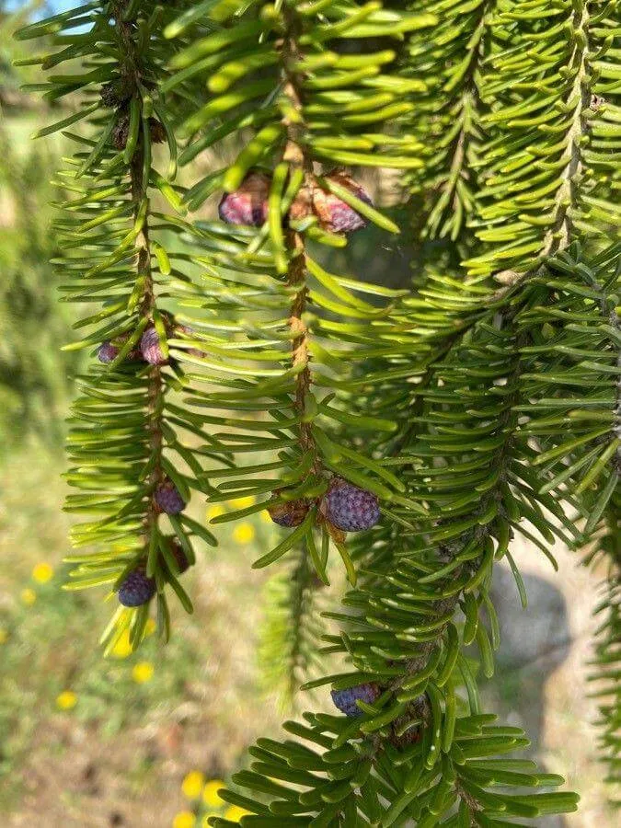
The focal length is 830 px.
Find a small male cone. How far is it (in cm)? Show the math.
Location: (339, 208)
Endpoints: (339, 172), (340, 232)
Span in pixels = √((340 − 339)² + (232 − 172)²) = 60 px
Physical span ≈ 1.1 cm
Depth = focal length × physical span ÷ span in pixels = 830 × 1.1 ÷ 60 = 15.2 cm
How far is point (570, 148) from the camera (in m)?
0.21
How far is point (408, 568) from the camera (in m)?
0.20
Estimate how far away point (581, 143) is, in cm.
20.5
